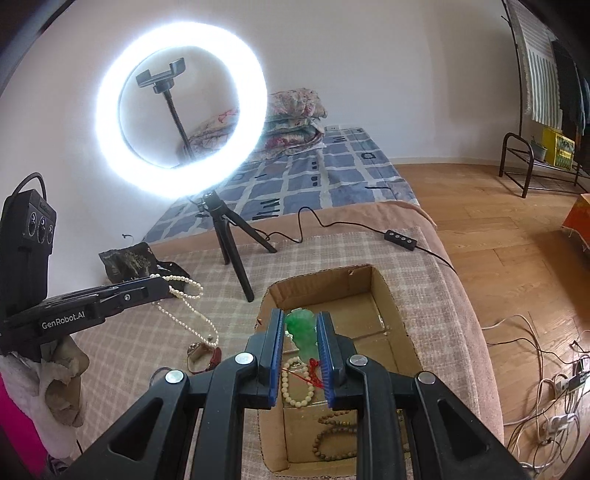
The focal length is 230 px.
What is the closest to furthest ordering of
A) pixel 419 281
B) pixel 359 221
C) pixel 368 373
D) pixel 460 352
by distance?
pixel 368 373 < pixel 460 352 < pixel 419 281 < pixel 359 221

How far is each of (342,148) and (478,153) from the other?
4.266 feet

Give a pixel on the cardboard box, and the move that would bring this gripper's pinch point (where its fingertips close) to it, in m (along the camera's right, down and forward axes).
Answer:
(379, 284), offset (0.116, 0.003, 0.175)

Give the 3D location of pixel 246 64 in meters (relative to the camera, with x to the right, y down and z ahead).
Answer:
(-0.059, -0.227, 0.191)

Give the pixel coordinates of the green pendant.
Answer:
(302, 328)

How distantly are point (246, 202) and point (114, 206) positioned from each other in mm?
536

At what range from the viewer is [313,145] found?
1.04 m

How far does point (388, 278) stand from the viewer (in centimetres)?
36.9

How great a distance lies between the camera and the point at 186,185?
0.31 meters

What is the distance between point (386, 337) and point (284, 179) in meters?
0.71

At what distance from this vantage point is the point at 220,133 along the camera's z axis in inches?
38.16

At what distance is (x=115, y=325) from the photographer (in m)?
0.42

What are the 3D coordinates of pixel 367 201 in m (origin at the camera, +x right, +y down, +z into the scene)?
(0.192, -0.151, 0.584)

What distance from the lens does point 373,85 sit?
3.662 ft

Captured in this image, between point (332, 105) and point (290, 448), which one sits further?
point (332, 105)

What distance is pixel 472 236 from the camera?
2.643 feet

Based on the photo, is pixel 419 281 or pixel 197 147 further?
pixel 197 147

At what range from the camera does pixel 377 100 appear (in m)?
1.19

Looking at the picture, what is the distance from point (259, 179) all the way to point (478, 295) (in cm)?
96.2
